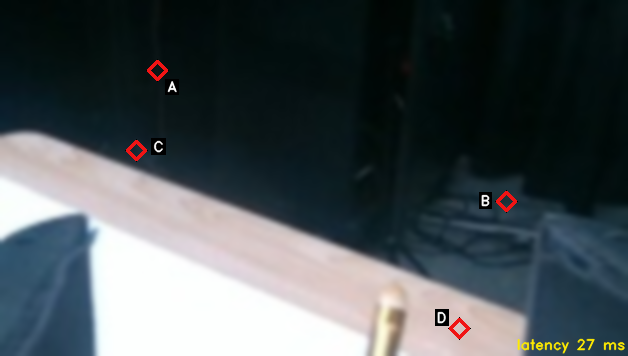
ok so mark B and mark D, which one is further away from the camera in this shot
mark B
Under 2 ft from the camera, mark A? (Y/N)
N.
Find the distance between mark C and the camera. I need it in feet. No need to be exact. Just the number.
5
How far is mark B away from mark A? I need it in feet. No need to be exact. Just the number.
4
